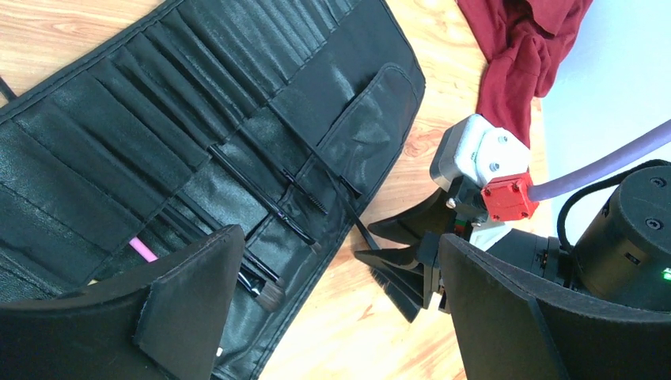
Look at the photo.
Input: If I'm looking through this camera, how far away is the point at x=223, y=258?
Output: 12.3 cm
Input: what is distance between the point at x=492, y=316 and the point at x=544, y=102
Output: 75.2 cm
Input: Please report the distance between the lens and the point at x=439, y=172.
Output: 18.4 cm
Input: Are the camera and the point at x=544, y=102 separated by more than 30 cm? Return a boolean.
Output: True
